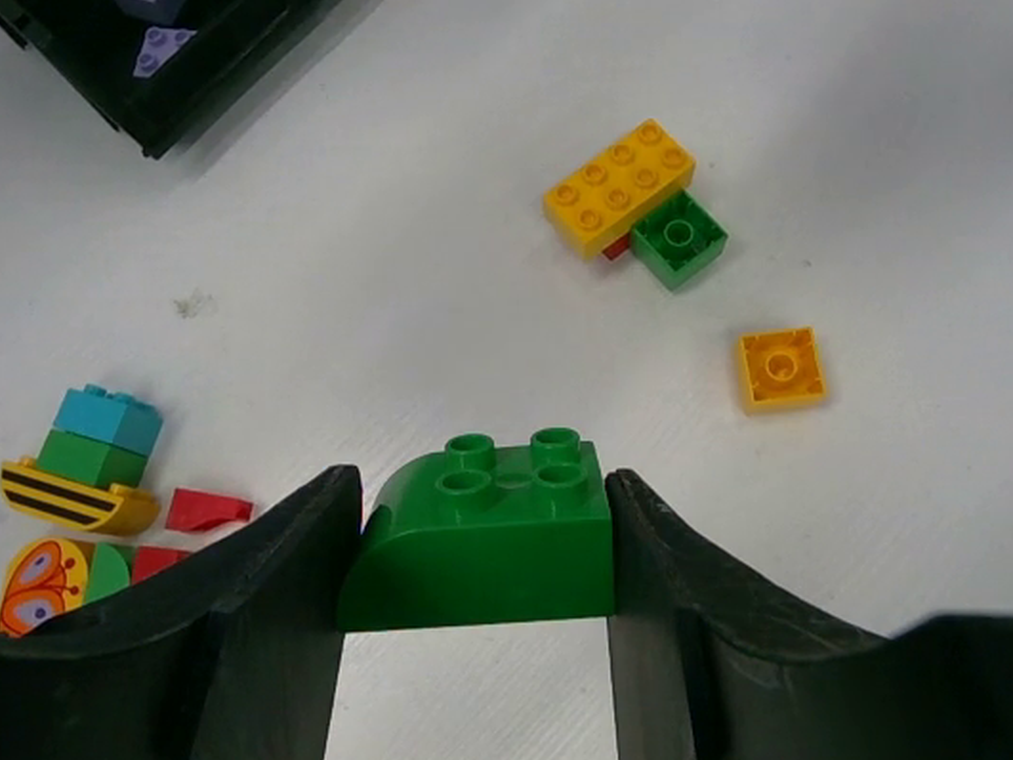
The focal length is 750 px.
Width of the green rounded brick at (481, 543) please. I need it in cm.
Around 4.1cm, I'd say.
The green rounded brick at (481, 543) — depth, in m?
Estimated at 0.118m.
